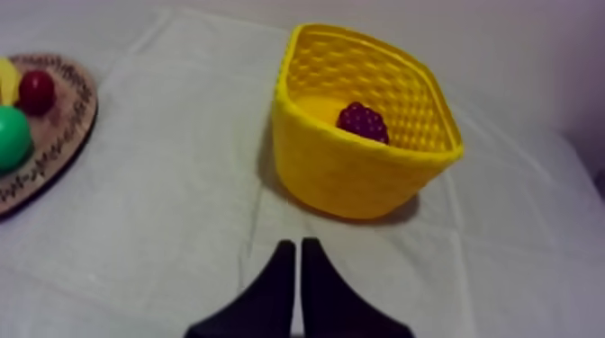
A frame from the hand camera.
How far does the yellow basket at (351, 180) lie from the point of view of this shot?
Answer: Around 0.255 metres.
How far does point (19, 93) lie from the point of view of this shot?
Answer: The camera is 0.256 metres from point (19, 93).
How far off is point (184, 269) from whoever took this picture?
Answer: Looks like 0.232 metres.
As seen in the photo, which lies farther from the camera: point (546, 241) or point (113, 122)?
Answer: Point (546, 241) is more distant.
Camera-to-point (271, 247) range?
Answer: That's 0.265 metres.
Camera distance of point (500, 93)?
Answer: 0.613 metres.
